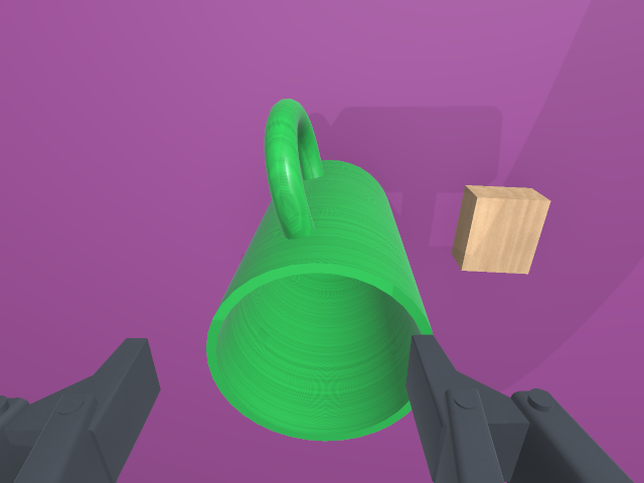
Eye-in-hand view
**Distance between end-effector fingertips and the block in centimeters? Leave out the unit.**
13.9

**In the approach direction, what's the distance between the fingertips and the mug in centimeters? Leave out the unit.**
6.7

**What translation, sideways and vertical only, points the jaws at the spot at (536, 51) in centimeters? Leave out the unit. Positive means left and down.**
(-11.0, -7.5)

**With depth held fixed, what translation aligns the gripper with the spot at (430, 331) in centimeters? Leave out the unit. Count left and down as positive.**
(-4.1, -0.4)

**How much approach distance remains between the fingertips and the spot at (536, 51) in centimeters? Leave out the unit.**
11.6

**how far forward must the claw go to be level with the spot at (554, 288)
In centimeters, please. Leave out the unit.**
11.3

**Tell me the sideways distance I'd have to cover to line up with the mug. In centimeters, please. Leave out the unit. Positive means left.**
-0.9

**Gripper needs to go left or right to reach the spot at (554, 288)?**
right

